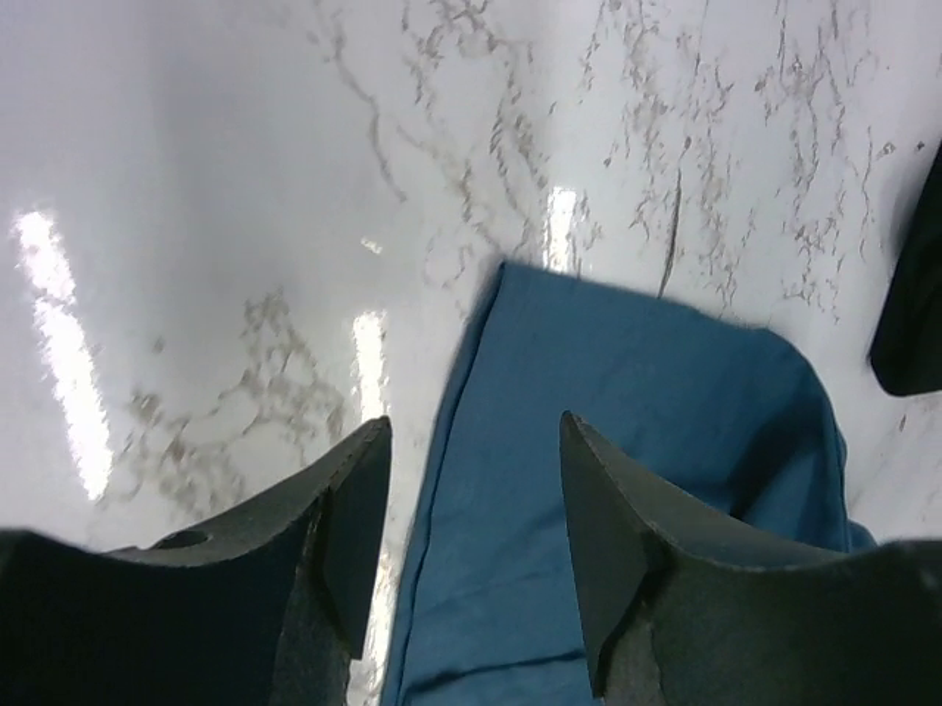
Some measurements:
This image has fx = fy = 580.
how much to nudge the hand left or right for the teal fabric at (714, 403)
Right 116 millimeters
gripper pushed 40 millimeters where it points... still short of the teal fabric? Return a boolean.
True
